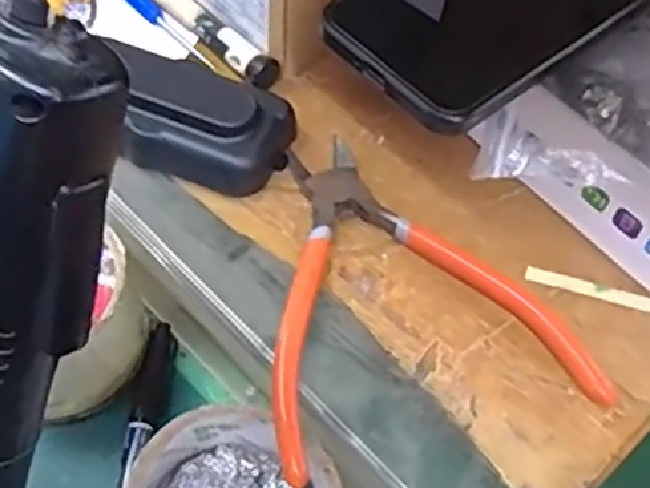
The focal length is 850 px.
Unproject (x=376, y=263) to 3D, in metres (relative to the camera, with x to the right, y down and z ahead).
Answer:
(0.021, 0.008, 0.354)

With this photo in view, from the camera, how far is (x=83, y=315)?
8.86 inches

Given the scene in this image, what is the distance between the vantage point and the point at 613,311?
348 millimetres

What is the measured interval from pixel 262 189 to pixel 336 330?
7.5 cm

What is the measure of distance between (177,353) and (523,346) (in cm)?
15.3

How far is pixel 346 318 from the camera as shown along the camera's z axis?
0.340m

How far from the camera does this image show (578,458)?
1.027 feet

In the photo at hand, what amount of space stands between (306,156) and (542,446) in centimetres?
15.7

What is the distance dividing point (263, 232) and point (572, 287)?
0.128 metres

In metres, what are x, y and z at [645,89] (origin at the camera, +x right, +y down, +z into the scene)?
(0.124, -0.060, 0.342)

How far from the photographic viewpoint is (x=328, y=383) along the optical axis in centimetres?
32.9

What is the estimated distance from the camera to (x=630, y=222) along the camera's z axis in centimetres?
34.4

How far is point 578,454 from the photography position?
1.029ft

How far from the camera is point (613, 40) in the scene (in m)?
0.351

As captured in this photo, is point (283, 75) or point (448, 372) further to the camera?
point (283, 75)

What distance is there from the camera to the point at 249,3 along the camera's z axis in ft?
1.270

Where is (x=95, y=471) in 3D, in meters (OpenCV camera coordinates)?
(-0.099, 0.097, 0.361)

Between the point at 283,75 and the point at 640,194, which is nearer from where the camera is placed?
the point at 640,194

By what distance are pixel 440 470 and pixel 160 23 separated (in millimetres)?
254

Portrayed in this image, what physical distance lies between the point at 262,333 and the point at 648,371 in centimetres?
14.8
